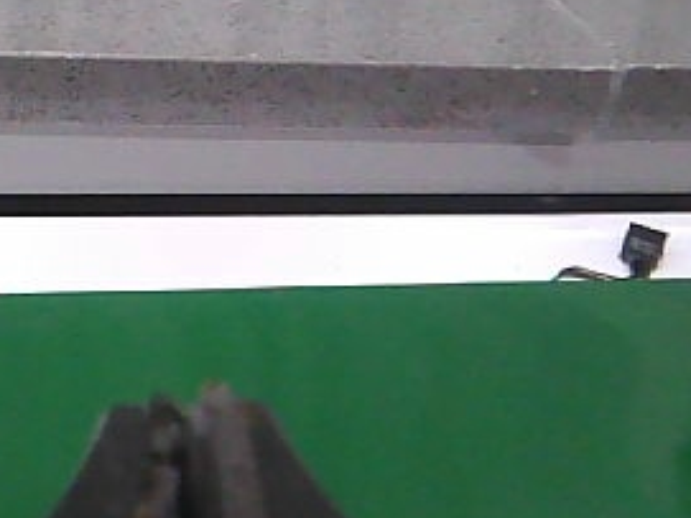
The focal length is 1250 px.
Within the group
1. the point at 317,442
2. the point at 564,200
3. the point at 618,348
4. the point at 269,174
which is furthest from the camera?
the point at 564,200

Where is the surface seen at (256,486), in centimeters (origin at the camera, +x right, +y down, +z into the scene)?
(-0.7, 1.8, 9.8)

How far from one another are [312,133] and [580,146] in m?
0.162

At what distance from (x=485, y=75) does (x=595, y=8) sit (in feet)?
0.447

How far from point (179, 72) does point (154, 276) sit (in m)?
0.105

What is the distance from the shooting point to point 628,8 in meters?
0.786

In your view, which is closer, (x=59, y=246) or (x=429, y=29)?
(x=59, y=246)

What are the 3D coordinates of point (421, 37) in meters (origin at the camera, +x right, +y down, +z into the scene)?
(0.042, -0.122, 0.696)

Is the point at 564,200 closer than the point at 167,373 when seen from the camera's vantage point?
No

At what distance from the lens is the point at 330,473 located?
41.8 centimetres

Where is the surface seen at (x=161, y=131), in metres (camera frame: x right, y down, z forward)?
(-0.096, -0.067, 0.651)

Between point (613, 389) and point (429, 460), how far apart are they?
3.48 inches

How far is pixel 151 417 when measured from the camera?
11.2 cm

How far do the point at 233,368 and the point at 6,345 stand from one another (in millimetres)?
83

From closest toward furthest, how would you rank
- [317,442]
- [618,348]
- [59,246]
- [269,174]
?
[317,442]
[618,348]
[59,246]
[269,174]

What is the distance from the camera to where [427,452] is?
1.423 ft

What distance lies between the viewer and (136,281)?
0.616 meters

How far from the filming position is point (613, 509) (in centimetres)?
42.4

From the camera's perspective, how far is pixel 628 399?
47.8cm

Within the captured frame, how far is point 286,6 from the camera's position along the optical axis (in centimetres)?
71.0

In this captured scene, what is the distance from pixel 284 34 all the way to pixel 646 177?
0.237 metres

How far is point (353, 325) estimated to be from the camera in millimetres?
493

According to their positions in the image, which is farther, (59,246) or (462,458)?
(59,246)
